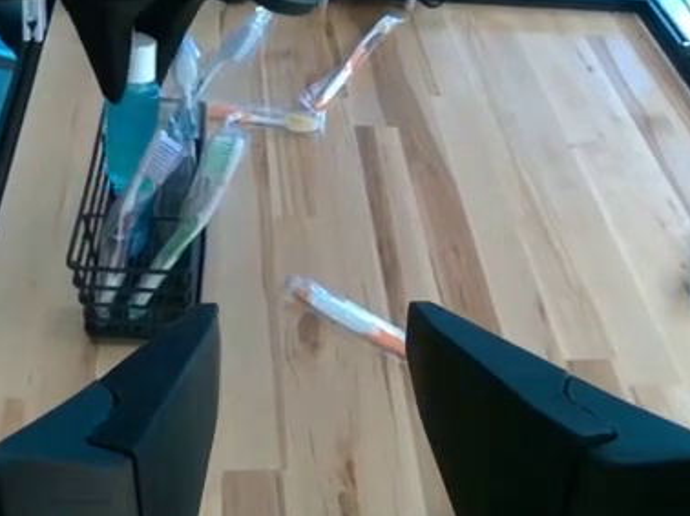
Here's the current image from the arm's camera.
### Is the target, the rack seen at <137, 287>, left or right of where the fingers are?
Left

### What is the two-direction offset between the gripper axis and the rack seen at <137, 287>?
Left 3.8 inches, then down 4.7 inches

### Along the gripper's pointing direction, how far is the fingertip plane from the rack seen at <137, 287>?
9.9 inches

